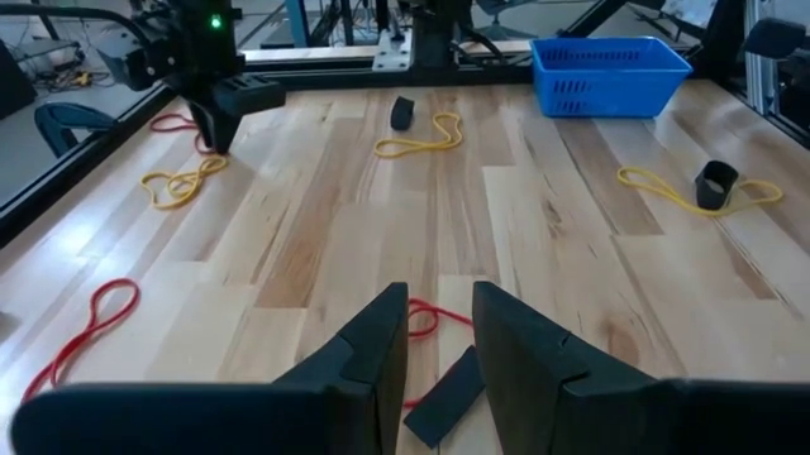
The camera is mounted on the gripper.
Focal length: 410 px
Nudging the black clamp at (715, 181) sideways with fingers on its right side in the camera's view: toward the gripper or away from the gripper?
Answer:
toward the gripper
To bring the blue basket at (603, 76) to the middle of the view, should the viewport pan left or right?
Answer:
right
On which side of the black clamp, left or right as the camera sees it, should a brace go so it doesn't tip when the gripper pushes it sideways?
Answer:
right
